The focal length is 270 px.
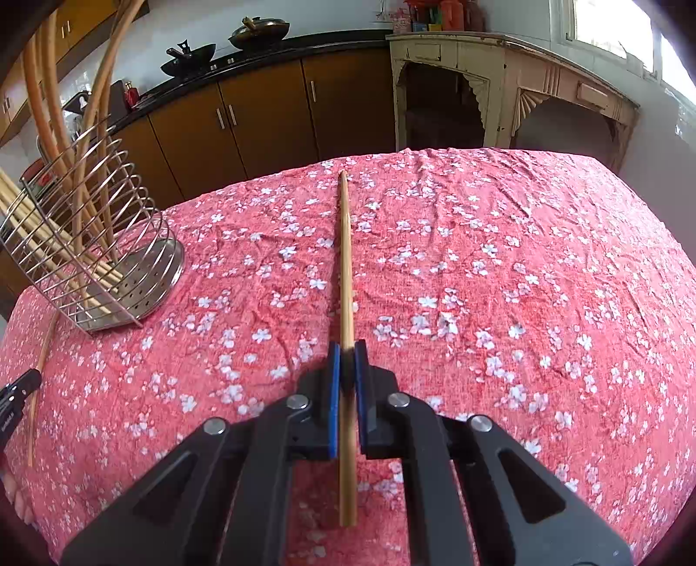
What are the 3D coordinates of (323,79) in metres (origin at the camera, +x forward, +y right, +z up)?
(0.916, -0.104, 0.897)

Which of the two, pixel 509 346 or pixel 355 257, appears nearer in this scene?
pixel 509 346

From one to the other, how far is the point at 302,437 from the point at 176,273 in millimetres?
153

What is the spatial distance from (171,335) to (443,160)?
0.295 m

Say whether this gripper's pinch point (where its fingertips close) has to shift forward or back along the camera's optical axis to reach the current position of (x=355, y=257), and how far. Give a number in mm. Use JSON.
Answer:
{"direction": "forward", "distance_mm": 40}

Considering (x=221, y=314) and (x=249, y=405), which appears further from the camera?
(x=221, y=314)

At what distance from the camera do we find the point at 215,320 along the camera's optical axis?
0.148m

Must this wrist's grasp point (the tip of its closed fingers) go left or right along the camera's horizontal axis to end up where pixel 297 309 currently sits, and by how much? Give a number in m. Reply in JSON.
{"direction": "left", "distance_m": 0.029}

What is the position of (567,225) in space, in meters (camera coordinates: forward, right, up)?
(0.178, 0.200, 0.053)

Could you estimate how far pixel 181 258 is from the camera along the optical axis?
17.0 cm

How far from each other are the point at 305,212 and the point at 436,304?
0.408 ft

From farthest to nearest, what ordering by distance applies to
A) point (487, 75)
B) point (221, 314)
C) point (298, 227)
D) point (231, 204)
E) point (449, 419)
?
point (487, 75) > point (231, 204) > point (298, 227) > point (221, 314) > point (449, 419)

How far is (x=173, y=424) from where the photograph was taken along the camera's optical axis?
0.349 feet

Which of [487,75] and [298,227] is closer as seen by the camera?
[298,227]

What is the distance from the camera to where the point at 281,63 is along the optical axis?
820 millimetres

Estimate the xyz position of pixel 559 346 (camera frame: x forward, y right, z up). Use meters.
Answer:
(0.113, 0.120, -0.035)

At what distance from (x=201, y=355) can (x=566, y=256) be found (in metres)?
0.262

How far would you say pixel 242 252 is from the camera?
18.3 centimetres

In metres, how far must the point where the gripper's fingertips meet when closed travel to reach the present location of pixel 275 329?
0.044

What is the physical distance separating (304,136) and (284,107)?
0.182 metres

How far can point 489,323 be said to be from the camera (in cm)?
13.0

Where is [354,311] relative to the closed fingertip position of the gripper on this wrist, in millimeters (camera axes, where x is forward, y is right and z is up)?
(15, 3, 22)

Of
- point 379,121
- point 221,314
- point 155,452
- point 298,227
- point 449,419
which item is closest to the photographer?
point 449,419

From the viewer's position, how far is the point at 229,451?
0.061 meters

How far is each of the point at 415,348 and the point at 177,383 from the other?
13.3cm

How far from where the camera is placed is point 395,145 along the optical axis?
4.111ft

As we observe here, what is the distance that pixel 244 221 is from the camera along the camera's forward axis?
20.7cm
